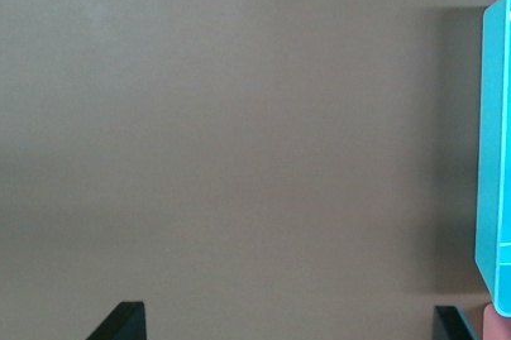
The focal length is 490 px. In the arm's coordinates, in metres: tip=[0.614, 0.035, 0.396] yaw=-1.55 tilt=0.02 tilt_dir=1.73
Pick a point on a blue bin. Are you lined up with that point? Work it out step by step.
Blue bin: pixel (495, 149)
Where the gripper would land: (320, 149)
Gap right in the image ≈ 0.174 m
Gap up in the image ≈ 0.007 m
Image right, in the arm's axes = (cos(yaw), sin(yaw)) = (cos(-1.55), sin(-1.55)) = (0.021, -1.000)
Image up, in the arm's axes = (-sin(yaw), cos(yaw)) = (1.000, 0.021)
Move = gap right · image right + gap up · image up = 0.174 · (0.021, -1.000) + 0.007 · (1.000, 0.021) = (0.011, -0.174) m
Goal = tip + move = (0.614, 0.035) + (0.011, -0.174) = (0.625, -0.139) m
Length of the move = √(0.011² + (-0.174)²) = 0.174 m
Lined up (within 0.02 m)? 0.174 ≥ 0.02, so no
